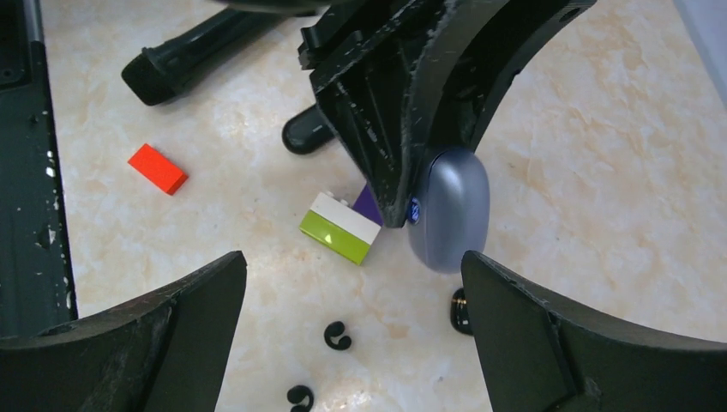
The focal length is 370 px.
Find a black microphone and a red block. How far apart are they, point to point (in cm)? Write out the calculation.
Black microphone: at (172, 64), depth ≈ 34.3 cm
Red block: at (153, 165), depth ≈ 35.0 cm
Gap across the image ≈ 9.5 cm
Depth gap = 35.0 − 34.3 = 0.7 cm
Total distance = √(gap across the image² + depth gap²) = √(9.5² + 0.7²) = 9.5 cm
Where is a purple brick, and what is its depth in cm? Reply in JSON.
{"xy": [364, 206], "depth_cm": 33.5}
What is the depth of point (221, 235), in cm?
35.4
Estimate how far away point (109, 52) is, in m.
0.39
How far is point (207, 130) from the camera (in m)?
0.37
